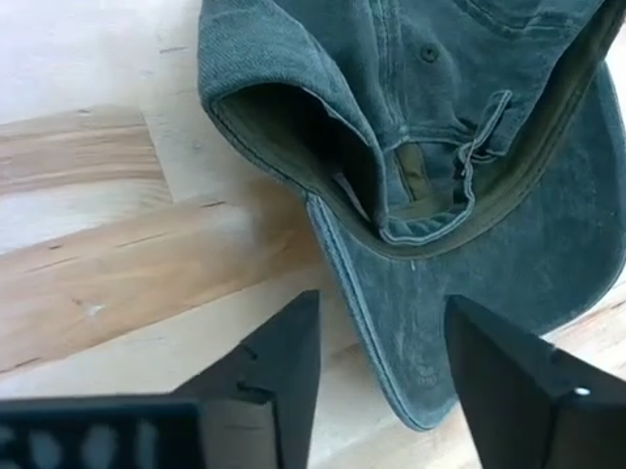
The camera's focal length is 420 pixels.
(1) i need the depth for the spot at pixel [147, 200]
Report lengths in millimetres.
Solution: 190 millimetres
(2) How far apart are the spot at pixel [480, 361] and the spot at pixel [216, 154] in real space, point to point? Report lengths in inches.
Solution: 6.1 inches
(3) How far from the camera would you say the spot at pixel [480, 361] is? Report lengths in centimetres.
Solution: 8.1 centimetres
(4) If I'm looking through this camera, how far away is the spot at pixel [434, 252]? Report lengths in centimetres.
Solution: 20.5 centimetres
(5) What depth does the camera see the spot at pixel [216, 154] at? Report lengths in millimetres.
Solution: 200 millimetres
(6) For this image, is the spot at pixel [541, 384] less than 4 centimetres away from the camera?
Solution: no
